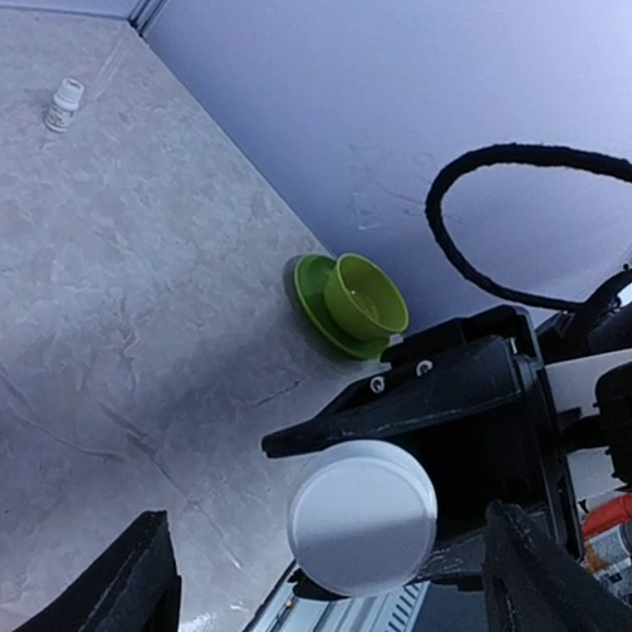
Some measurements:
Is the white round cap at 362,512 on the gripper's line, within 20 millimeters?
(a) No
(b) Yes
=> b
